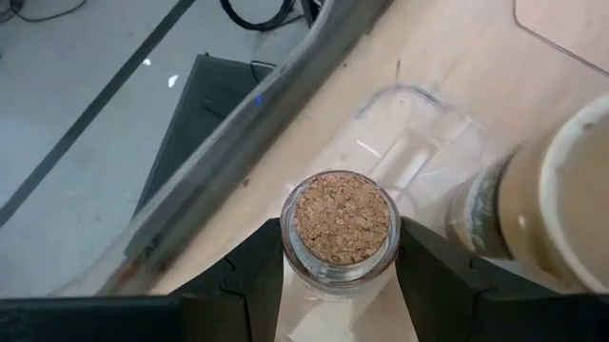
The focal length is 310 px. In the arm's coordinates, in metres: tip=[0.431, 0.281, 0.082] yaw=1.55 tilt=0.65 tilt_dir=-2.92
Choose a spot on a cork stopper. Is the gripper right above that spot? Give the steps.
Cork stopper: pixel (343, 223)
Spot straight below the gripper: (335, 227)
Gap right in the image ~ 0.004 m
Gap up in the image ~ -0.001 m
Image right, in the arm's axes = (cos(yaw), sin(yaw)) = (cos(1.55), sin(1.55)) = (0.021, 1.000)
Image up, in the arm's axes = (-sin(yaw), cos(yaw)) = (-1.000, 0.021)
Move = gap right * image right + gap up * image up = 0.004 * (0.021, 1.000) + (-0.001) * (-1.000, 0.021) = (0.001, 0.004) m
New position = tip + move = (0.431, 0.281) + (0.001, 0.004) = (0.432, 0.285) m
Length of the move = sqrt(0.001**2 + 0.004**2) = 0.004 m
Lined up (within 0.02 m)? 0.004 < 0.02, so yes
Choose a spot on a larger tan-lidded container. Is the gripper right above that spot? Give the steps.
Larger tan-lidded container: pixel (562, 209)
Spot straight below the gripper: (335, 227)
Gap right in the image ~ 0.051 m
Gap up in the image ~ -0.001 m
Image right, in the arm's axes = (cos(yaw), sin(yaw)) = (cos(1.55), sin(1.55)) = (0.021, 1.000)
Image up, in the arm's axes = (-sin(yaw), cos(yaw)) = (-1.000, 0.021)
Move = gap right * image right + gap up * image up = 0.051 * (0.021, 1.000) + (-0.001) * (-1.000, 0.021) = (0.002, 0.051) m
New position = tip + move = (0.431, 0.281) + (0.002, 0.051) = (0.433, 0.332) m
Length of the move = sqrt(0.002**2 + 0.051**2) = 0.051 m
Lined up (within 0.02 m)? 0.051 >= 0.02, so no
